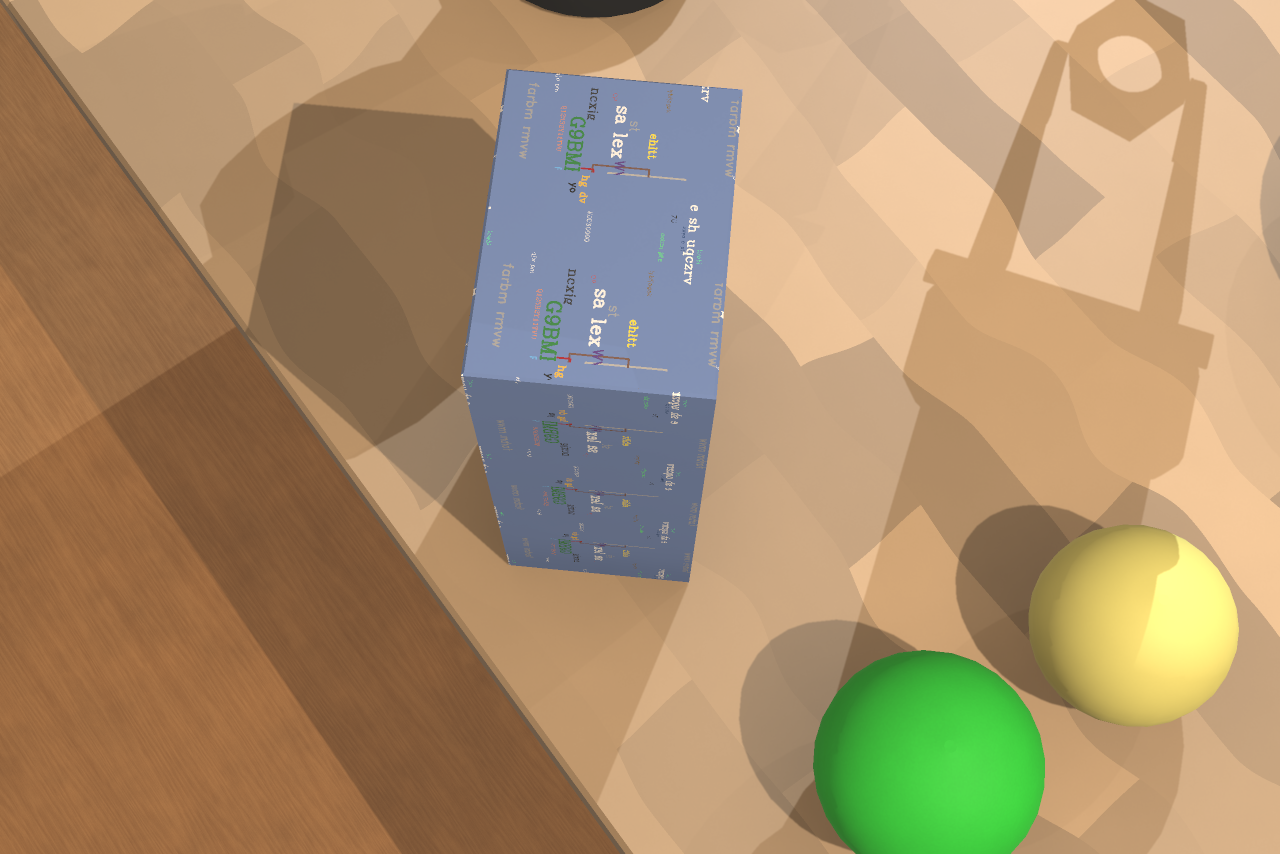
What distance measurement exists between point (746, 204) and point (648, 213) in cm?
20.8

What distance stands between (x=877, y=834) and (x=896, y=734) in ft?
0.10

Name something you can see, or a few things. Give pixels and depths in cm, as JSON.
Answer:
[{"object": "ball", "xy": [929, 759], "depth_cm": 46.1}]

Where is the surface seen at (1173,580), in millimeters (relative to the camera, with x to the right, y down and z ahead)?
(168, 48, 488)

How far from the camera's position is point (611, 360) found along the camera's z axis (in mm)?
392

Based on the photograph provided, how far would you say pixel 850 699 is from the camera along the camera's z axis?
0.48 meters

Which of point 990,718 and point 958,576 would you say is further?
point 958,576

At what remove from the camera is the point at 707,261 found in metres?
0.40

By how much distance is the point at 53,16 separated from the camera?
63.7 centimetres

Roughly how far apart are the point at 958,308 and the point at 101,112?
34.9cm

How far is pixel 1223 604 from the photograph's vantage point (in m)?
0.49

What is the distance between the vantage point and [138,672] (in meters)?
1.16

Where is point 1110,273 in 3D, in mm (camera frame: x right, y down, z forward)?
(182, -59, 600)

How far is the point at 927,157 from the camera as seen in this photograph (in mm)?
617

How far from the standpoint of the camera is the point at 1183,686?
488 mm

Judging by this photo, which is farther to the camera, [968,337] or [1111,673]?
[968,337]

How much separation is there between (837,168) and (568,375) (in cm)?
26.0
